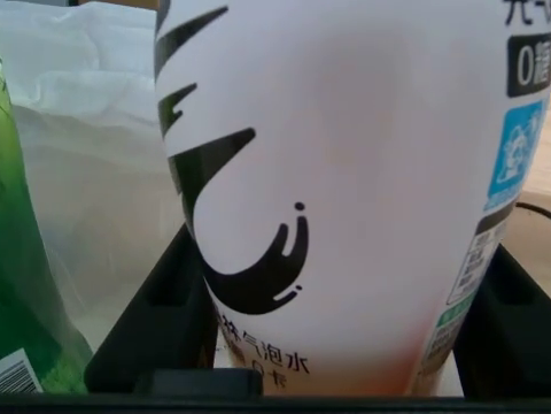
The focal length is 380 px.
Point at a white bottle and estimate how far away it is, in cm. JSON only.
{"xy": [348, 173], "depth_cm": 5.3}
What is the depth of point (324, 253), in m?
0.06
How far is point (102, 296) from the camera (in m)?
0.17
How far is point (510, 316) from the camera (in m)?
0.07
